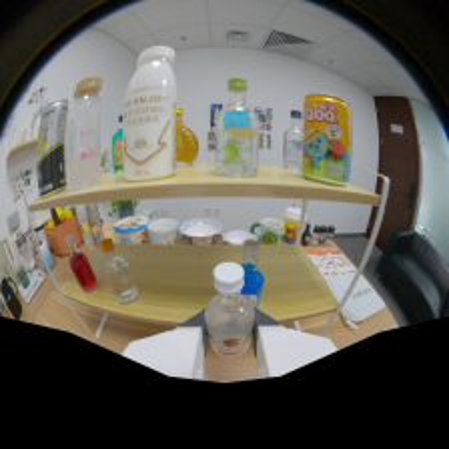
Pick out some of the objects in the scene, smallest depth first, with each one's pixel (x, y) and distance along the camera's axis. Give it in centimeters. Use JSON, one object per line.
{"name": "clear bottle with green cap", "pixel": [237, 123], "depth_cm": 12.6}
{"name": "yellow drink can", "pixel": [327, 147], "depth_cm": 12.8}
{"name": "glass bottle with cork", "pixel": [117, 271], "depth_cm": 18.9}
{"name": "blue liquid bottle", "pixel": [253, 279], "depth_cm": 19.2}
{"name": "red liquid bottle", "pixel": [81, 265], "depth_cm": 19.4}
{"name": "yellow glass bottle", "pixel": [187, 143], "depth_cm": 22.9}
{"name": "green and white mug", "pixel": [269, 231], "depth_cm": 62.4}
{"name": "white bowl", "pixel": [201, 231], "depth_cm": 64.0}
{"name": "white bowl", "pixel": [235, 237], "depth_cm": 68.0}

